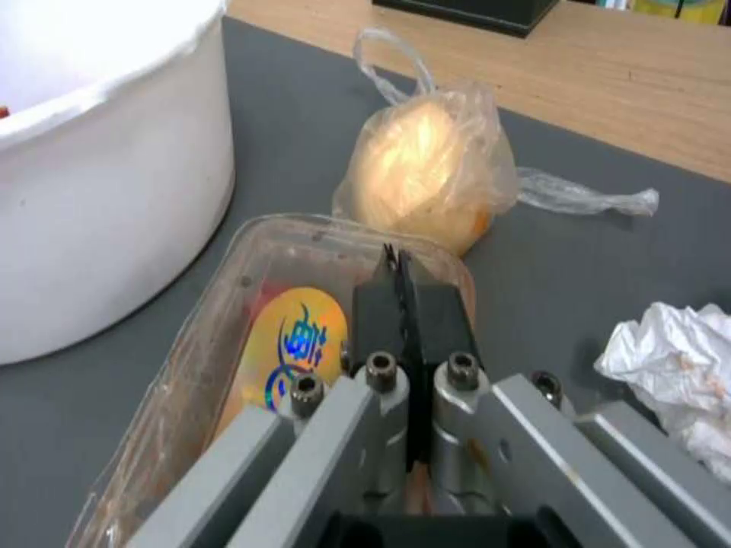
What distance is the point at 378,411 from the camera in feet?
0.278

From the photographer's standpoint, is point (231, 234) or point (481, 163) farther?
point (231, 234)

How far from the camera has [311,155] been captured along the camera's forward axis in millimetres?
279

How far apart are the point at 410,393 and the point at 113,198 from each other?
0.148 m

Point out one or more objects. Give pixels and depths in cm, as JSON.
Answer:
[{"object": "crumpled tissue", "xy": [677, 366], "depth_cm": 12.8}]

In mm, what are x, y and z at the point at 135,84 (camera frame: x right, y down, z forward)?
(-95, -58, 150)

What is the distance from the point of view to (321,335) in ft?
0.474

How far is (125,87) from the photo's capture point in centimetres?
14.6

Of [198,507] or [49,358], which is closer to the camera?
[198,507]

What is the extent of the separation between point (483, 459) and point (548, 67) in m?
0.352

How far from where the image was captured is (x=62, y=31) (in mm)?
265

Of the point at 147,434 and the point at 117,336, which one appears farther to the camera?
the point at 117,336

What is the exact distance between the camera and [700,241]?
0.200m

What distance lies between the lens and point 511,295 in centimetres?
18.9

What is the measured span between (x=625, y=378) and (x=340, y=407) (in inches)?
4.80

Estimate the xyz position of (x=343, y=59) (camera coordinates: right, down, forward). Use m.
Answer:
(-0.025, -0.164, 0.376)

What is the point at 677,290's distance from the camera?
7.25 inches

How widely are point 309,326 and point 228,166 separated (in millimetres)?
134
